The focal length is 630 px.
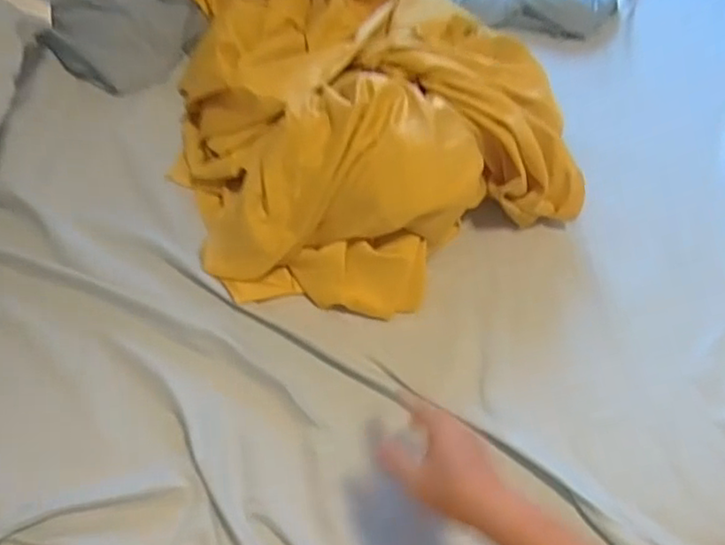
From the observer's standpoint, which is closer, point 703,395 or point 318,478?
point 318,478

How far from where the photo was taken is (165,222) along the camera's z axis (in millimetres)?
731

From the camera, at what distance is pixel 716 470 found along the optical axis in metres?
0.626

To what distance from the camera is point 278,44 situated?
0.820m

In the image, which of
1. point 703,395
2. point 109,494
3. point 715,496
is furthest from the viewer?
point 703,395

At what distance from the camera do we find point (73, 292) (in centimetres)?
66.5

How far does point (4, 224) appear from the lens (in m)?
0.696

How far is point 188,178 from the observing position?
0.767m

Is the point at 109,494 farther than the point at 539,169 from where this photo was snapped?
No

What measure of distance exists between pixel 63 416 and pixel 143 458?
8.7 centimetres

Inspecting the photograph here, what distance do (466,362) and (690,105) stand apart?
1.900ft

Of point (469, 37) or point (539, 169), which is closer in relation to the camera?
point (539, 169)

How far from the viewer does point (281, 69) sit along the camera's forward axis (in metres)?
0.803

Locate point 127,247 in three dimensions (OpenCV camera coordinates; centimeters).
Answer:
(-26.3, -2.8, 70.6)

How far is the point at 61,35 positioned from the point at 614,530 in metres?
0.886

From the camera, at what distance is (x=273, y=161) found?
66.2cm

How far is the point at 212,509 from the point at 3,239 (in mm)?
380

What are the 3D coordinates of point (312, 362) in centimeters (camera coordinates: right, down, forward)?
(-4.9, 8.8, 62.6)

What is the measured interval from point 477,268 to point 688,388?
257 mm

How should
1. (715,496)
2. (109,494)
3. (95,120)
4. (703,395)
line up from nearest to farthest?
(109,494) → (715,496) → (703,395) → (95,120)

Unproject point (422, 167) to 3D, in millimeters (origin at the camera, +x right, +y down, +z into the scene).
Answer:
(62, -108, 648)

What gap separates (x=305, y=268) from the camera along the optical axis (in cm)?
68.6

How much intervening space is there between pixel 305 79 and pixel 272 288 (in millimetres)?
259
